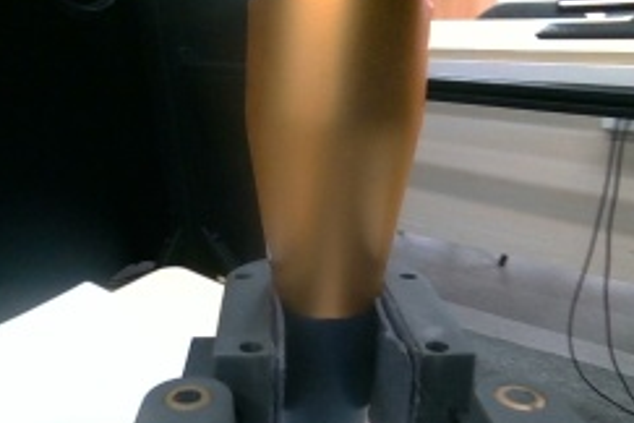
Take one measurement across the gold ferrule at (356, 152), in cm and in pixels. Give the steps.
Actual size ≈ 2.2 cm
Edge pixels: (252, 149), (414, 155)
Apparent size = √((414 − 252)² + (155 − 149)²) = 162 px
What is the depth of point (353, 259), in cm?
8.1
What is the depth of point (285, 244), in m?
0.08
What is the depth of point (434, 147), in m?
1.42
